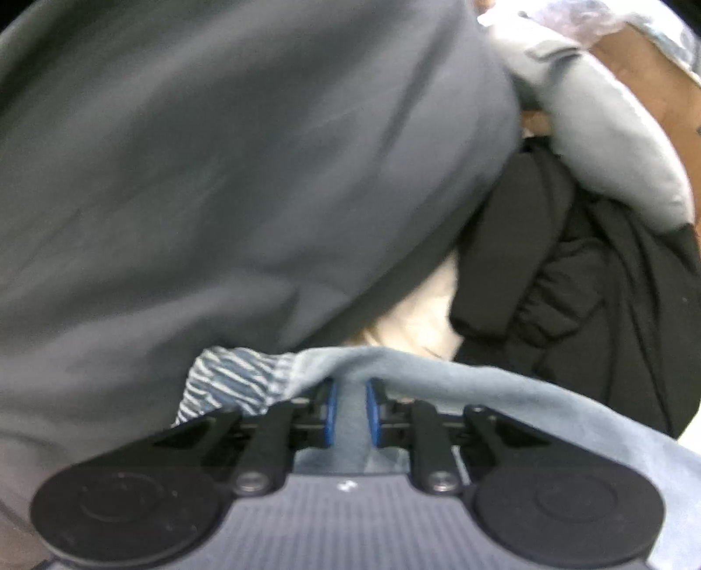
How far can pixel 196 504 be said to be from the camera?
47 mm

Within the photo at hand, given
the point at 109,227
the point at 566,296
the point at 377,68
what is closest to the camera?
the point at 109,227

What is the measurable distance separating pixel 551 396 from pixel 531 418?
0.017 m

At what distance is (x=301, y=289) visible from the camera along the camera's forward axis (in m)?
0.147

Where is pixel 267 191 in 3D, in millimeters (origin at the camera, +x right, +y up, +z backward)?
(-31, 42, -116)

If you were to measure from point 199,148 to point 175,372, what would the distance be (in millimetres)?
98

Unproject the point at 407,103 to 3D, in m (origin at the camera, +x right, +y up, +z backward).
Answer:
(0.027, 0.089, -0.124)

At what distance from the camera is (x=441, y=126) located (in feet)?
0.443

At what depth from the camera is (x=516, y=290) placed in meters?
0.177

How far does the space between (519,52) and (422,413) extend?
0.760 ft

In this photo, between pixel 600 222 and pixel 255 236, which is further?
pixel 600 222

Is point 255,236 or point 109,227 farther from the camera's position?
point 255,236

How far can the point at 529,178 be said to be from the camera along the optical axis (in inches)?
6.99

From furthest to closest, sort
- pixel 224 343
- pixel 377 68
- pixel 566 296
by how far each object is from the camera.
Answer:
1. pixel 566 296
2. pixel 224 343
3. pixel 377 68

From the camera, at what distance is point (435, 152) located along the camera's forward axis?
0.455 feet

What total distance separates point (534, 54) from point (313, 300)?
228 mm

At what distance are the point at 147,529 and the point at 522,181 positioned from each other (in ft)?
0.777

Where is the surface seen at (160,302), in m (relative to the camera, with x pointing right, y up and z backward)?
(-0.075, -0.001, -0.113)

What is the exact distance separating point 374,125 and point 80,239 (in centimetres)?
12.4

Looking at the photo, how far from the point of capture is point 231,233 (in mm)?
117

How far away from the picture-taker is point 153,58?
0.065 metres

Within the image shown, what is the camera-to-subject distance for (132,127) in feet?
0.241

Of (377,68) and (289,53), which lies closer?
(289,53)
